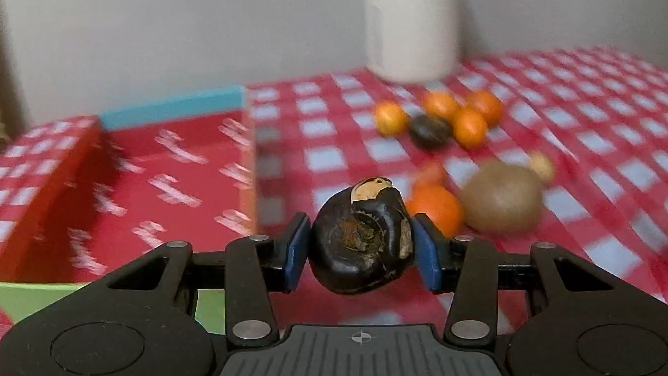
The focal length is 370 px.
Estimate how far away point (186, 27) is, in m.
0.506
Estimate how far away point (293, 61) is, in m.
0.568
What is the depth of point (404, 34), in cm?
44.6
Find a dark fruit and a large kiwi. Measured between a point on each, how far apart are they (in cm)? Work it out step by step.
Dark fruit: at (429, 132), depth: about 32.5 cm
Large kiwi: at (501, 197), depth: about 21.3 cm
Difference across the image: about 4.7 cm
Depth difference = 32.5 - 21.3 = 11.2 cm
Total distance = sqrt(difference across the image^2 + depth difference^2) = sqrt(4.7^2 + 11.2^2) = 12.1 cm
